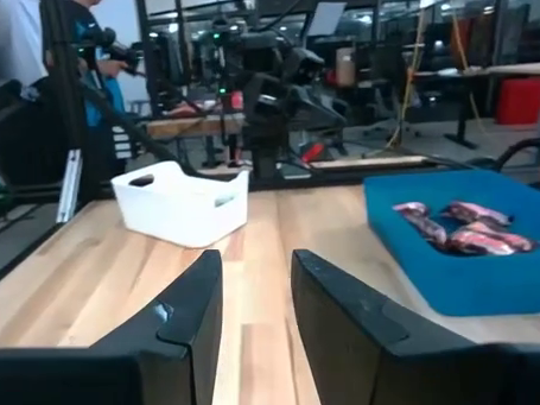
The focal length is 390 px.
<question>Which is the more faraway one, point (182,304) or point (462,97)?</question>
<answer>point (462,97)</answer>
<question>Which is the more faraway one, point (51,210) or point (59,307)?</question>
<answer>point (51,210)</answer>
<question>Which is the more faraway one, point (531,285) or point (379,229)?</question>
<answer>point (379,229)</answer>
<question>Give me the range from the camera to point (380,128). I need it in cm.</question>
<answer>433.1 cm</answer>
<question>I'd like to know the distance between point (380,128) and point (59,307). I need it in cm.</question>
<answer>426.6 cm</answer>
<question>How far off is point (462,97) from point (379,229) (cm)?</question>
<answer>477.5 cm</answer>
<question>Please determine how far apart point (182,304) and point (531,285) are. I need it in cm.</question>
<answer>39.1 cm</answer>
